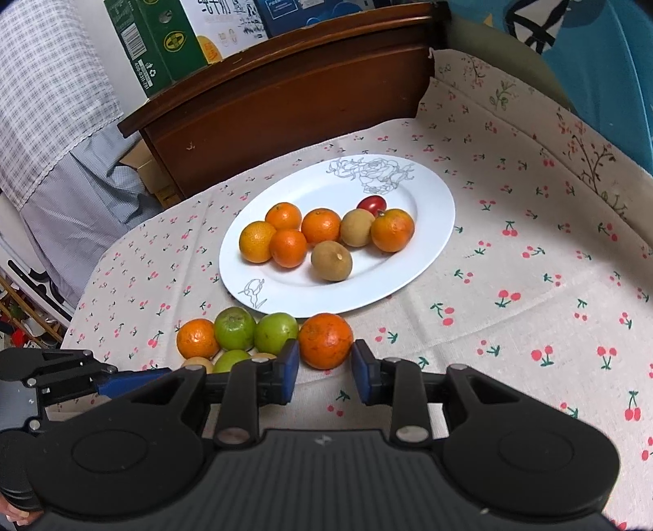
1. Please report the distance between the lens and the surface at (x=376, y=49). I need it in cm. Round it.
roughly 30 centimetres
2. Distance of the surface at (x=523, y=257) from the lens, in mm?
roughly 175 millimetres
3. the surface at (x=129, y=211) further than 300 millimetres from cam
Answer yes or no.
yes
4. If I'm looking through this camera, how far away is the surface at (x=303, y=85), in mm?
roughly 341 millimetres
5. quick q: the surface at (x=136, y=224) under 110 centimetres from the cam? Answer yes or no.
yes
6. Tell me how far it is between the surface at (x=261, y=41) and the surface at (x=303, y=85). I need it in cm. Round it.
roughly 28 centimetres
